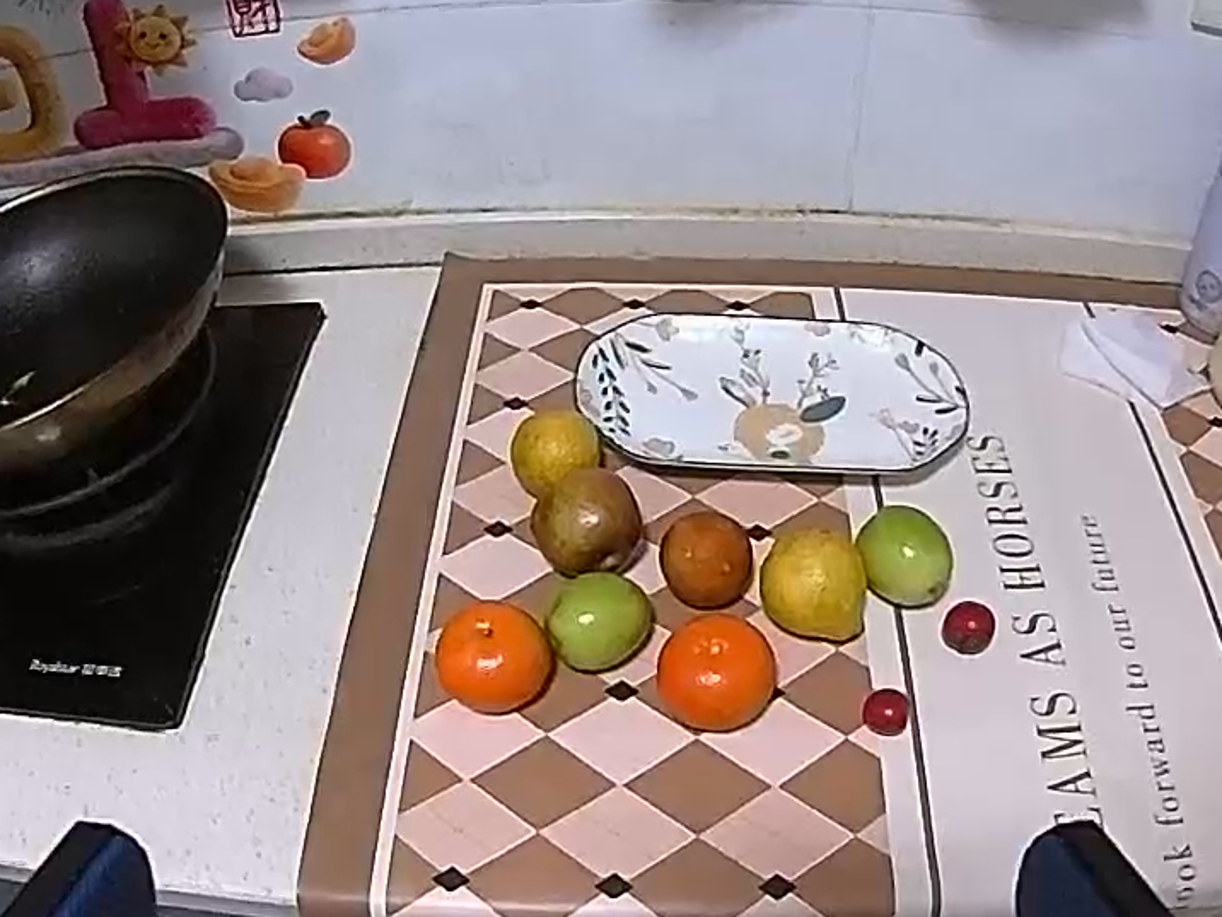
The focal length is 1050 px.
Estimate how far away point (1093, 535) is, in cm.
65.3
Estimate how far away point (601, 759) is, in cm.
56.5
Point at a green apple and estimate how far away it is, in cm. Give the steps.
Pixel: (901, 545)
Endpoints: (891, 504), (920, 606)
Apparent size = √((920 - 891)² + (606 - 504)²) = 106 px
Actual size ≈ 6.3 cm
Depth = focal length · actual size / apparent size = 1050 · 6.3 / 106 = 62.4 cm
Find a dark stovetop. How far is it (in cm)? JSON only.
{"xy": [86, 639], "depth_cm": 62.4}
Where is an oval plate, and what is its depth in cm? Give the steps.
Pixel: (731, 391)
Endpoints: (575, 385), (967, 401)
Apparent size = √((967 - 575)² + (401 - 385)²) = 392 px
Actual size ≈ 28.1 cm
Depth = focal length · actual size / apparent size = 1050 · 28.1 / 392 = 75.3 cm
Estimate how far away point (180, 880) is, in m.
0.521
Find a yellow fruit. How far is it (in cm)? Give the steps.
Pixel: (816, 584)
Endpoints: (812, 528), (812, 637)
Apparent size = 637 - 528 = 109 px
Actual size ≈ 6.2 cm
Depth = focal length · actual size / apparent size = 1050 · 6.2 / 109 = 59.7 cm
